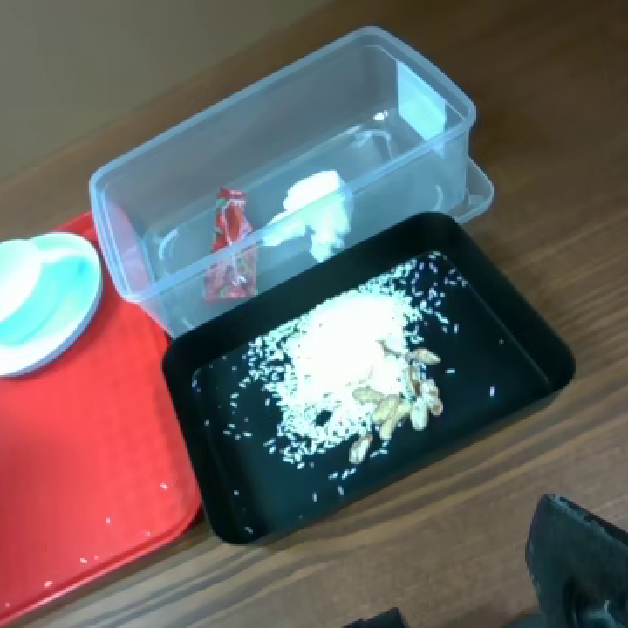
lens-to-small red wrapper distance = 45.9 cm
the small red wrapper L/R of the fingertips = left
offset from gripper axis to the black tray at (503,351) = 18.1 cm right, then 13.0 cm down
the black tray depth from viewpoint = 42.0 cm
